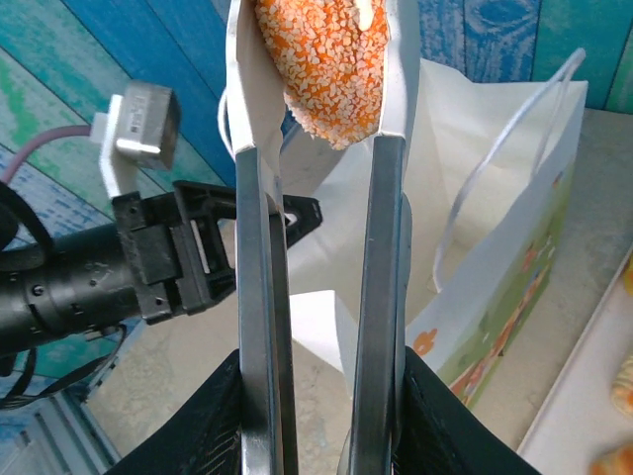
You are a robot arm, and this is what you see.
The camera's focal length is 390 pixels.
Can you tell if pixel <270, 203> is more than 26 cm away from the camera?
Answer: no
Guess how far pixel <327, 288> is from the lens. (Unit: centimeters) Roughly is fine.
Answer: about 26 cm
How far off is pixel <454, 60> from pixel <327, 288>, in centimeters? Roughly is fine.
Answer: about 49 cm
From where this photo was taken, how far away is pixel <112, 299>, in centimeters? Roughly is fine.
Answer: about 20 cm
